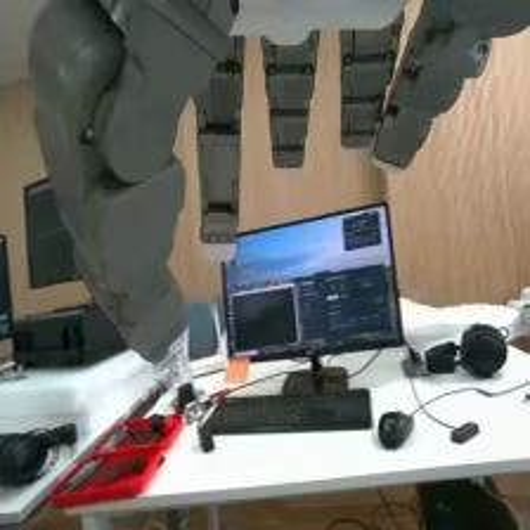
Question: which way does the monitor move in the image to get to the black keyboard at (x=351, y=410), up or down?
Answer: Down.

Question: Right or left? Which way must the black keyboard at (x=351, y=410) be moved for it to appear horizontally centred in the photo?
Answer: Left.

